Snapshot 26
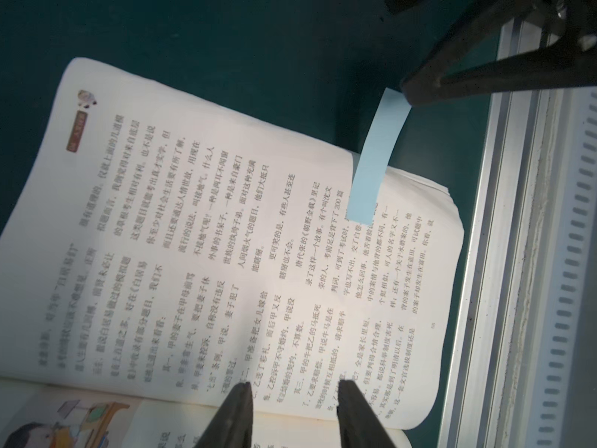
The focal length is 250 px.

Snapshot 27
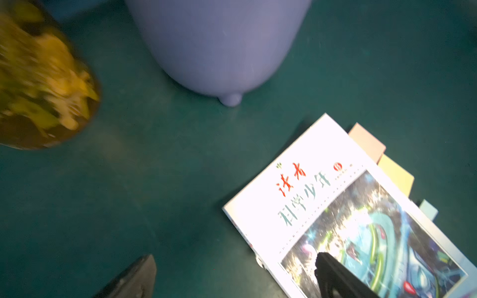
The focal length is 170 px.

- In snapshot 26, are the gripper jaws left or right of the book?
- Right
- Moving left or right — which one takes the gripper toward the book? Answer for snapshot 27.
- Right
